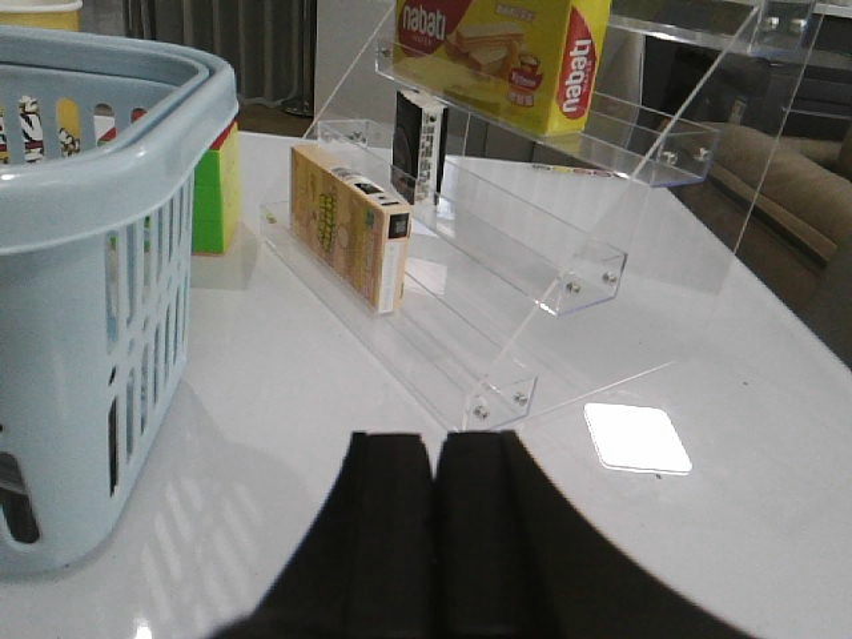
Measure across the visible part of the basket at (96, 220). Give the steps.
Actual span ≈ 24.2 cm
Edge pixels: (118, 39), (118, 517)
Span in pixels = 517 - 39 = 478 px
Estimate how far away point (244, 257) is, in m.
0.56
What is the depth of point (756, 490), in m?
0.38
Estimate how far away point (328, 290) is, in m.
0.52
